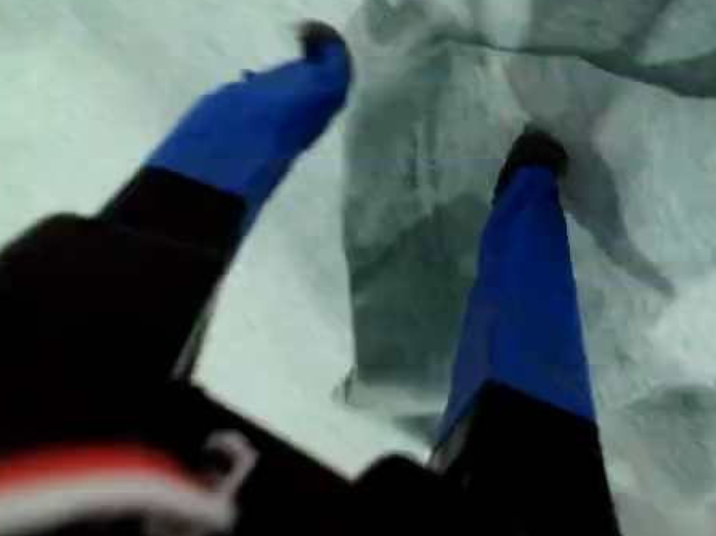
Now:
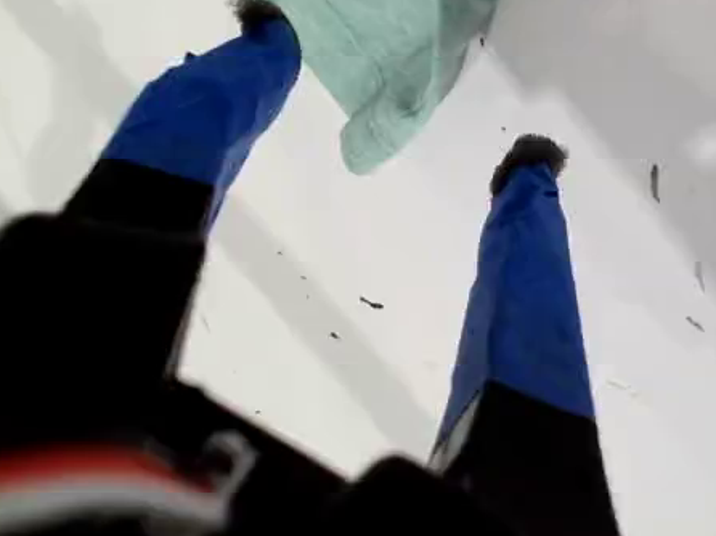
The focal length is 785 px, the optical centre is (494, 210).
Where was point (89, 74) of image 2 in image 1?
out of view
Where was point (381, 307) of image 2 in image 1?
out of view
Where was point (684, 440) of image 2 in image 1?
out of view
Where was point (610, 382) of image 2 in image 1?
out of view
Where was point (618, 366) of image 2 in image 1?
out of view
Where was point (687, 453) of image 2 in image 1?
out of view
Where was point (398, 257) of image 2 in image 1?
out of view
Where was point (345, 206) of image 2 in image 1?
out of view
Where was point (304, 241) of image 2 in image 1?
out of view
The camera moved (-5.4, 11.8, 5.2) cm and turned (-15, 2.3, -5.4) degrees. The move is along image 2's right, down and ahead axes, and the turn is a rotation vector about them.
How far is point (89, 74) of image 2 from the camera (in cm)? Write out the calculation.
Same point in image 1: out of view, so can't triangulate
Depth by eye: about 31.4 cm
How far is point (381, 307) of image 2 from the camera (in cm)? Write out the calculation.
Same point in image 1: out of view, so can't triangulate
Depth by eye: about 29.0 cm
